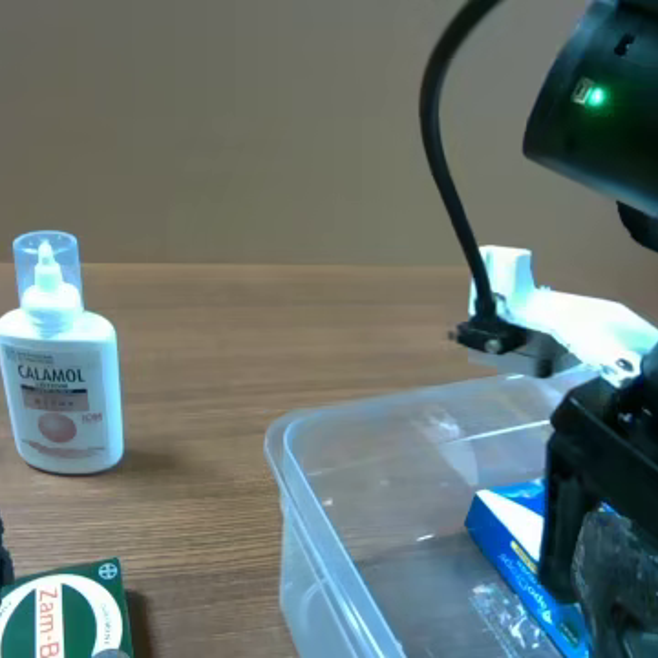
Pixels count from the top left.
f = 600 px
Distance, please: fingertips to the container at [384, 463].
20.4 cm
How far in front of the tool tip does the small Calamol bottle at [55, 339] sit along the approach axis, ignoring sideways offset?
19.1 cm
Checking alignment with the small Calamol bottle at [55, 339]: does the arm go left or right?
left
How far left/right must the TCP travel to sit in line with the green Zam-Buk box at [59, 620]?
left 9.3 cm
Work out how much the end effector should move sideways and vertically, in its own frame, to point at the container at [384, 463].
right 4.5 cm and down 11.5 cm
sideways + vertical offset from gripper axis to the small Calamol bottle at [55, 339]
left 11.8 cm and down 6.1 cm
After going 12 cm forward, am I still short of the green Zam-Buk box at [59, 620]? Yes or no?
no
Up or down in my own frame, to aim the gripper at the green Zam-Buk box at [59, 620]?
down
